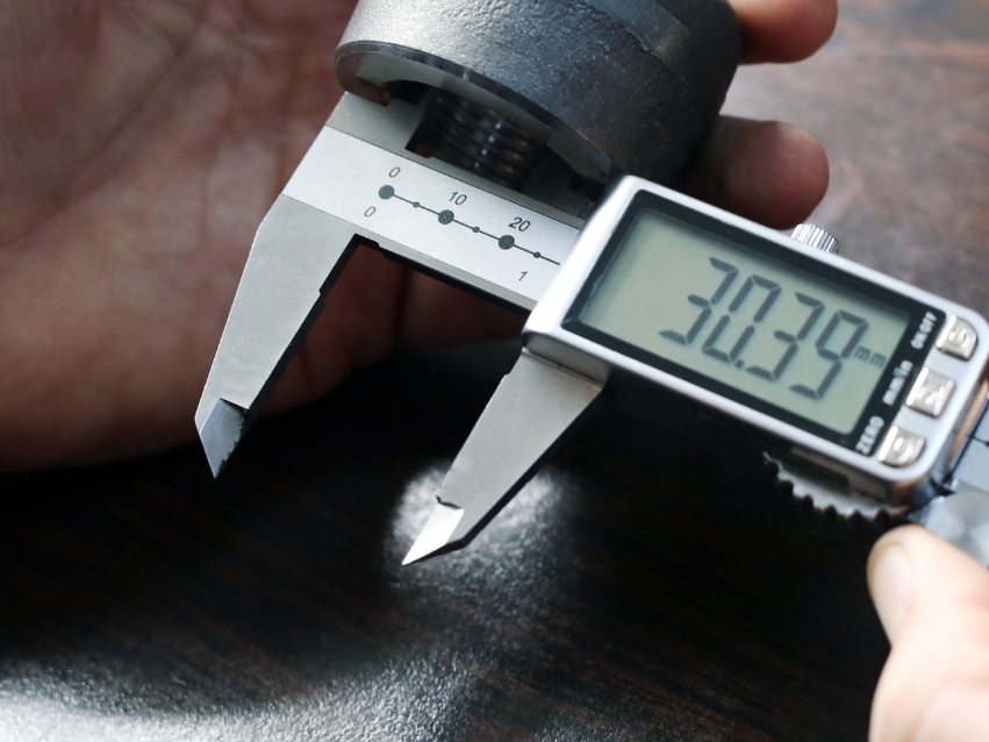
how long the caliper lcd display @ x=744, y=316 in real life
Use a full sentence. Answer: The length of the caliper lcd display @ x=744, y=316 is about 4.6 cm.
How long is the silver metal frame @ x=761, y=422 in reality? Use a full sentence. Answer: Judging from the image, the silver metal frame @ x=761, y=422 is about 6.2 cm long.
